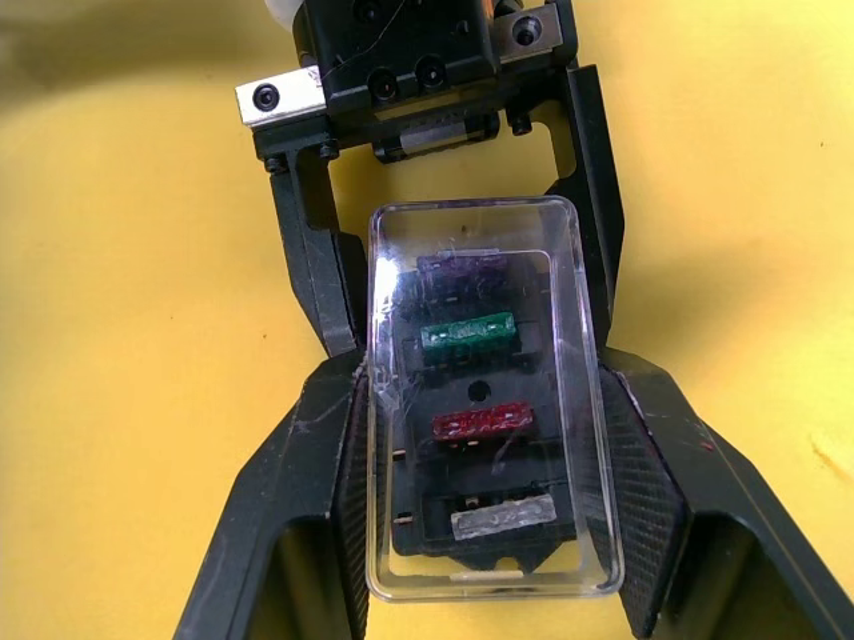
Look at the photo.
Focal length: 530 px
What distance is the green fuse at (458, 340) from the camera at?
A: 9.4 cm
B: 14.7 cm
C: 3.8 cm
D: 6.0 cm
A
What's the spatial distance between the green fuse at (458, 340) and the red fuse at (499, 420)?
1.6 cm.
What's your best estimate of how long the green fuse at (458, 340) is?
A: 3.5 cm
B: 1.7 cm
B
